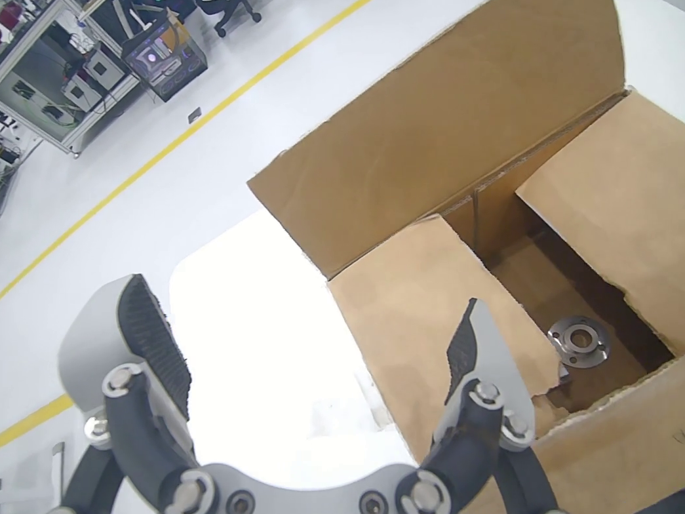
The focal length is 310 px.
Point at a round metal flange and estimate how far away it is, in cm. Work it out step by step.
Pixel: (577, 343)
Edge pixels: (569, 318), (595, 366)
Apparent span = √((595 − 569)² + (366 − 318)²) = 55 px
Real span ≈ 5.5 cm
Depth = focal length × real span ÷ apparent span = 310 × 5.5 ÷ 55 = 31.0 cm
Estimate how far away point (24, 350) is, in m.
2.10
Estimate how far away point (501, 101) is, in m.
0.24
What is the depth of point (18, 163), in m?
3.91
